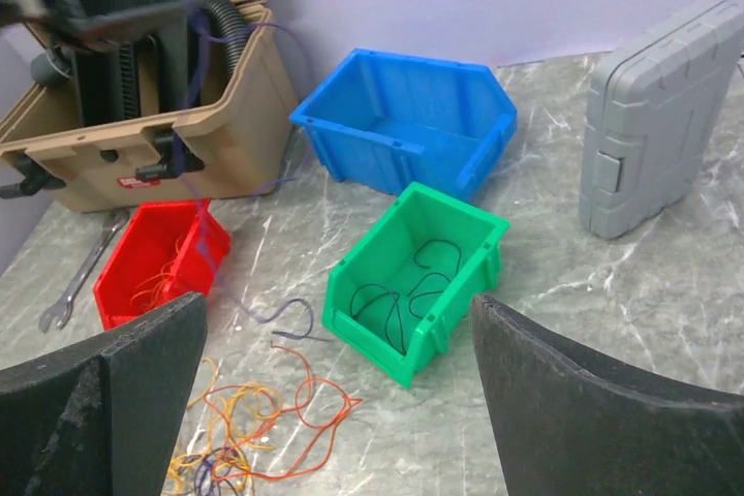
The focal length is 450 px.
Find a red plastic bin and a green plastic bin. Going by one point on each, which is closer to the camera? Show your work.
Red plastic bin: at (156, 269), depth ≈ 63.8 cm
Green plastic bin: at (425, 260), depth ≈ 52.0 cm
Compare the depths: 52.0 < 63.8
Closer: green plastic bin
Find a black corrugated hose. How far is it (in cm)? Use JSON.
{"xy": [226, 21], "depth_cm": 62.3}
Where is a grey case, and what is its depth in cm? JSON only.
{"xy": [661, 80], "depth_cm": 33.0}
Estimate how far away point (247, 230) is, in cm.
64.7
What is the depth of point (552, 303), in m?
0.452
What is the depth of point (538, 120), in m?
0.601
